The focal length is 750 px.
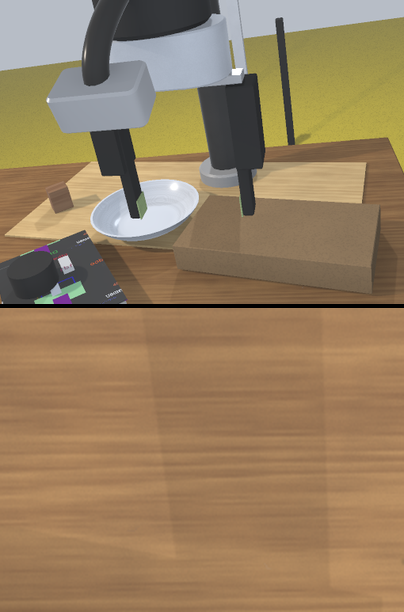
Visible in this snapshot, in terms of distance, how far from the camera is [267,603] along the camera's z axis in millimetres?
304

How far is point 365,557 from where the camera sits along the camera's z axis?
29.6 cm

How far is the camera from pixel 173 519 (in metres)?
0.293

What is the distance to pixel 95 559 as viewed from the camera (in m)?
0.301
